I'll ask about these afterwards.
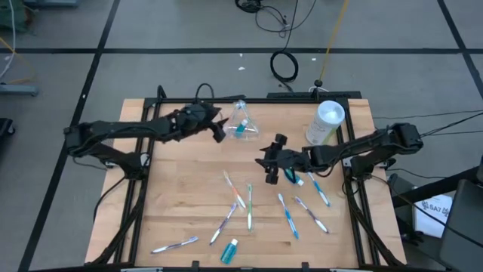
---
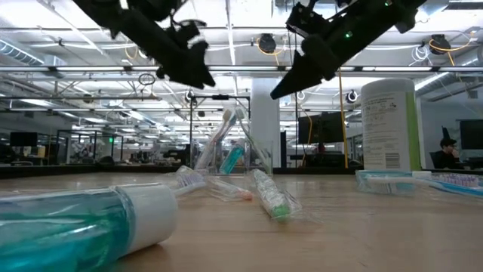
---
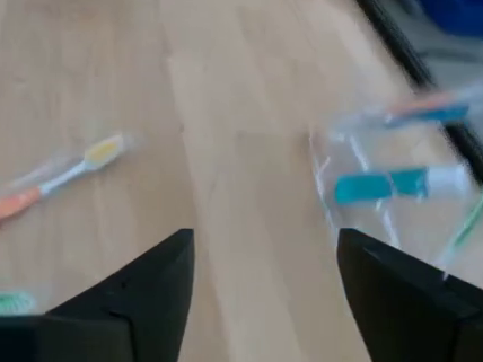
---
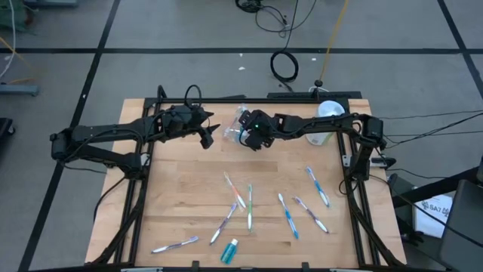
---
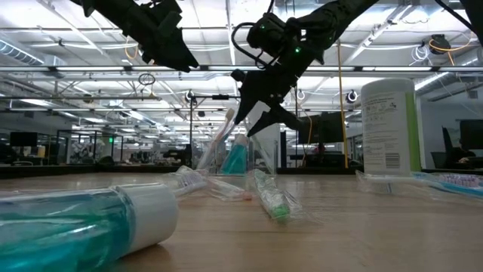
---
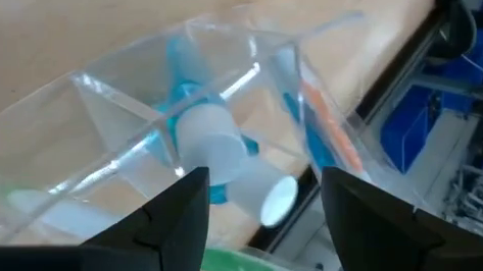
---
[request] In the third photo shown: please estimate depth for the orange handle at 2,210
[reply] 22 cm.
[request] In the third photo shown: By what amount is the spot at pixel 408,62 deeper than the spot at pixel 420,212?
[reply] 12 cm.
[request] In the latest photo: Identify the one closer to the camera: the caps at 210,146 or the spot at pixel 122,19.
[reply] The caps at 210,146.
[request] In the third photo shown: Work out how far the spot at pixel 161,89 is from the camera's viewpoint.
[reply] 32 cm.
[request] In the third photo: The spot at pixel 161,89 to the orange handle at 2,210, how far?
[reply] 16 cm.
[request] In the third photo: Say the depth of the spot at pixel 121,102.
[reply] 30 cm.
